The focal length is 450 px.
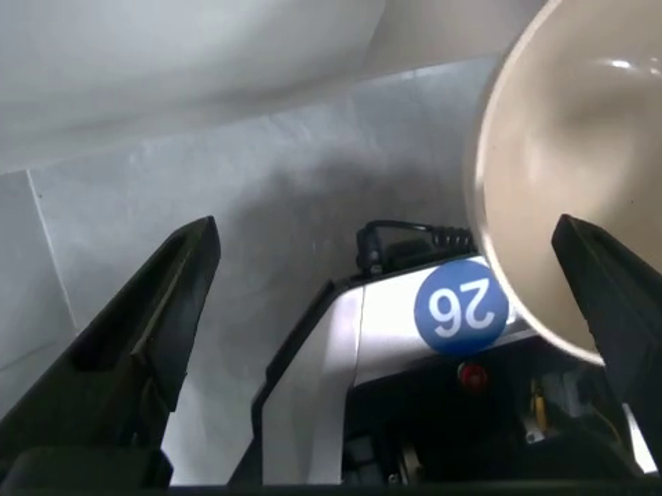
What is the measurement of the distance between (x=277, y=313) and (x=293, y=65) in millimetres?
358

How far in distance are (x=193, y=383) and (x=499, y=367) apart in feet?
1.42

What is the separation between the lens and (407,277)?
1.408ft

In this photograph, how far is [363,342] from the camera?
0.44 meters

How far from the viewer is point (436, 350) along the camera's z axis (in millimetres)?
451

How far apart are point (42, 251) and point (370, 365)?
1.517 feet

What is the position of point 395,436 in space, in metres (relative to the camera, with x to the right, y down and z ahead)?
(0.067, 0.198, 0.469)

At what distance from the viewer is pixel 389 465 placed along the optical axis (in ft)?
1.55

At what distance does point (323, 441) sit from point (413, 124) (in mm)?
426

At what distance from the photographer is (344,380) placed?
447 mm

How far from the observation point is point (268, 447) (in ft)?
1.51

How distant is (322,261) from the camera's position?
2.127 ft

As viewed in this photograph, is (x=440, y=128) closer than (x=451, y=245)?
No

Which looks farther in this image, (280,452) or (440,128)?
(440,128)

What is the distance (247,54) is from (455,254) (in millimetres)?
262

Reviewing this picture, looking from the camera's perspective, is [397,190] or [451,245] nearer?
[451,245]

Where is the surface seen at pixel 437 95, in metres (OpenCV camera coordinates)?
(0.149, -0.213, 0.626)

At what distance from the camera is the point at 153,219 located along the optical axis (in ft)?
2.03

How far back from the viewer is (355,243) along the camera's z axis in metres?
0.65

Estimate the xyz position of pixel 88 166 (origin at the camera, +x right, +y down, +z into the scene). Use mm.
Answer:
(-315, -107, 604)

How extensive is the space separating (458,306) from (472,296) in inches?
0.65
